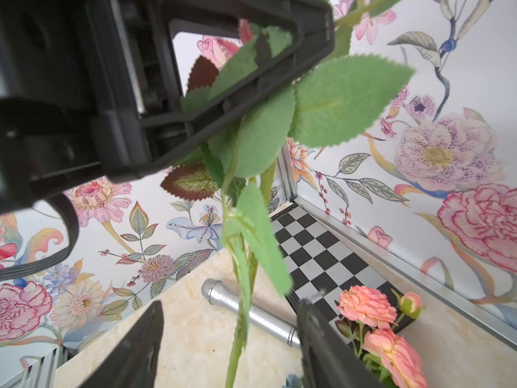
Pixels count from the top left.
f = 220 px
the grey metal cylinder L-R distance from jaws - left: 27 mm
side offset from the fingertips to the checkerboard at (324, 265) - right: 188 mm
